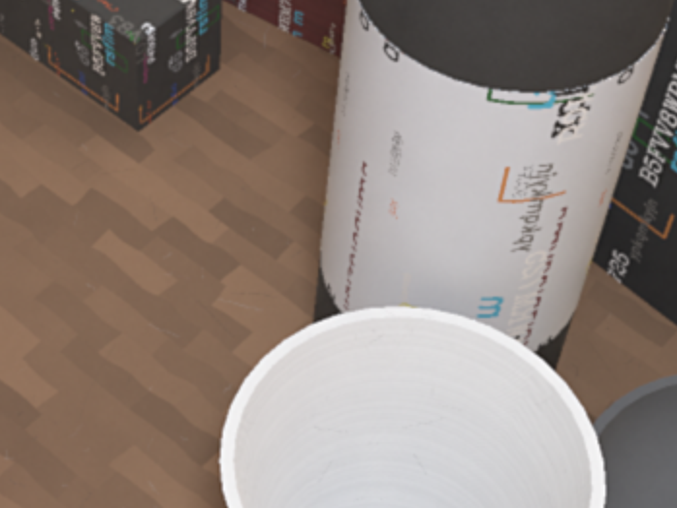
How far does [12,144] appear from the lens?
0.549 metres

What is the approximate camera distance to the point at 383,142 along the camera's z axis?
40.3cm

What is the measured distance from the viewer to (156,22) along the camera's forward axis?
0.528 metres

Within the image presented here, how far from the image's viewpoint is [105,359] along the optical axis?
19.62 inches

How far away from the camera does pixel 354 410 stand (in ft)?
1.440

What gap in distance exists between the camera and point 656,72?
46.7 centimetres

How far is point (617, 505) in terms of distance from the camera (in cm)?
47.2
